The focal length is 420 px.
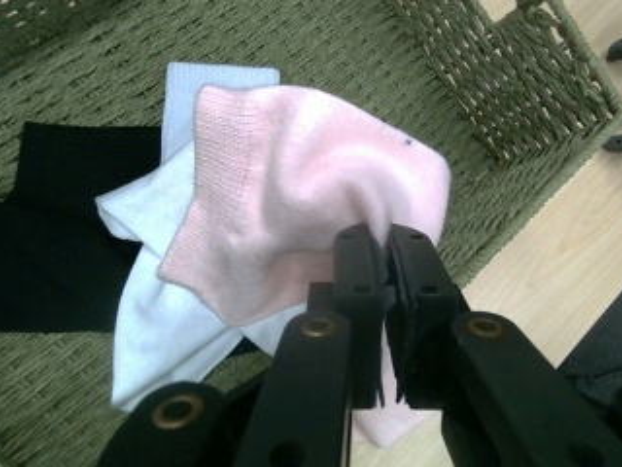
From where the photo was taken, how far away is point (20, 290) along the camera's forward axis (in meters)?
0.244

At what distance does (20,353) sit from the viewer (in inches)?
9.91

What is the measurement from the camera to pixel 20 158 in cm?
24.8

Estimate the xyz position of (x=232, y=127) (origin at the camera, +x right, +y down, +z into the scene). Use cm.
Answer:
(-2.3, -3.1, 12.7)

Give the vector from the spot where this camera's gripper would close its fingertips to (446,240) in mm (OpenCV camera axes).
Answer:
(67, -3, 143)

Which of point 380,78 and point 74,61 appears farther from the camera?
point 380,78

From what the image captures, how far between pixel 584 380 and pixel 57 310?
532mm

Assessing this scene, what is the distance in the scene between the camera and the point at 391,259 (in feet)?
0.336

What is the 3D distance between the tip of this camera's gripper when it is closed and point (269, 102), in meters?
0.055

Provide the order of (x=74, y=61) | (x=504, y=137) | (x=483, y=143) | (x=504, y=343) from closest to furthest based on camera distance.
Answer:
(x=504, y=343) → (x=74, y=61) → (x=504, y=137) → (x=483, y=143)

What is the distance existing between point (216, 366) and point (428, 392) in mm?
216

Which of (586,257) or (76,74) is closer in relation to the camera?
(76,74)

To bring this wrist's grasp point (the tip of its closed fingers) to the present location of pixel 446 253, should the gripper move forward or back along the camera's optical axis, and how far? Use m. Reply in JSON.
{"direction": "forward", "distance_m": 0.120}

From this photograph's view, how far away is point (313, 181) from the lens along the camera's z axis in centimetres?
12.0

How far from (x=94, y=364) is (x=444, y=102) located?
30.4 centimetres

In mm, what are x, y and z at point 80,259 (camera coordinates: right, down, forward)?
(-126, 15, 241)

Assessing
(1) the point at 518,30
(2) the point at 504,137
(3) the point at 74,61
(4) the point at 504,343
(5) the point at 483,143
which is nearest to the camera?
(4) the point at 504,343

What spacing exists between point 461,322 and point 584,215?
35.6cm

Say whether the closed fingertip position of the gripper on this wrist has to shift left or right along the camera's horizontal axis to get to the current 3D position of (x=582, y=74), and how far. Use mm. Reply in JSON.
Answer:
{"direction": "right", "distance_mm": 135}

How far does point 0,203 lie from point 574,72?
31.9 cm

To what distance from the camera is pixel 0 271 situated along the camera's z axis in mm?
241

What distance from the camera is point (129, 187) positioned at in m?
0.241

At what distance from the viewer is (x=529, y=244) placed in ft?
1.117

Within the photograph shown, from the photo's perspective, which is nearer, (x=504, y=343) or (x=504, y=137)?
(x=504, y=343)

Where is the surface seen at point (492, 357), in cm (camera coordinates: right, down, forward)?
(2.8, 1.9, 6.2)

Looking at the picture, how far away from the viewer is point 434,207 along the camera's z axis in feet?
0.438

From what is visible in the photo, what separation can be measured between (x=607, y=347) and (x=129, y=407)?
481mm
